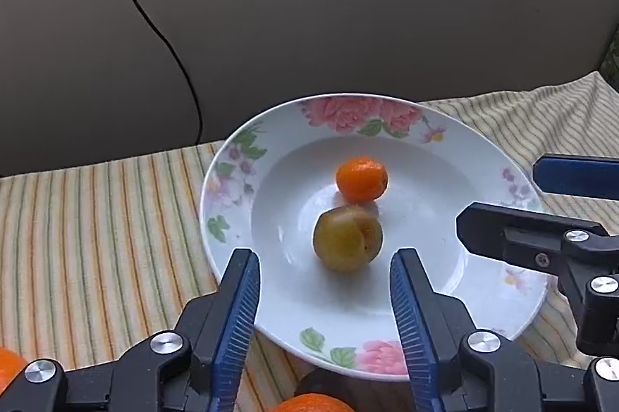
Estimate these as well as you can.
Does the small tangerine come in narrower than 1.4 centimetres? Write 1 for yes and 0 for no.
0

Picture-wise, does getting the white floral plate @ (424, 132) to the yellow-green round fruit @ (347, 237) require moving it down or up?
down

